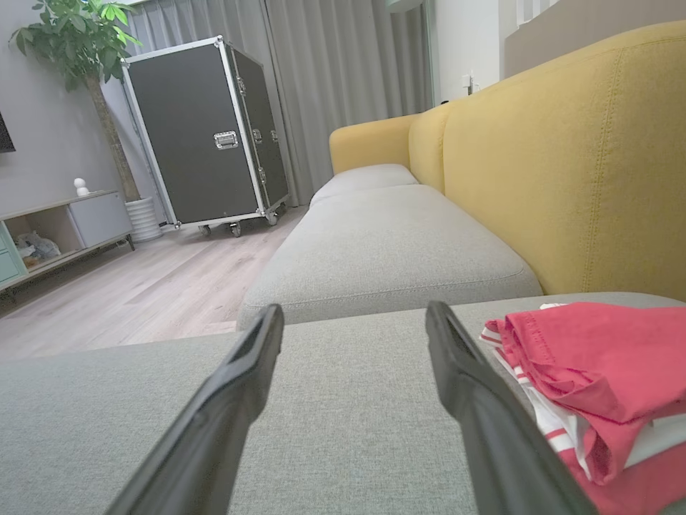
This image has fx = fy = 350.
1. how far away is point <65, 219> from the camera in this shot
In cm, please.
235.9 centimetres, roughly.
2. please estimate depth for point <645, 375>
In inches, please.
It's roughly 7.4 inches from the lens.
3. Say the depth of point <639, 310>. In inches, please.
Close to 9.4 inches.
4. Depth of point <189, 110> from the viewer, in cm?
It's roughly 247.1 centimetres from the lens.
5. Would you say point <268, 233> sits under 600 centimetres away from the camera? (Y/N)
Y
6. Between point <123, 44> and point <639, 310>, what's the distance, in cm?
About 368.7 centimetres.
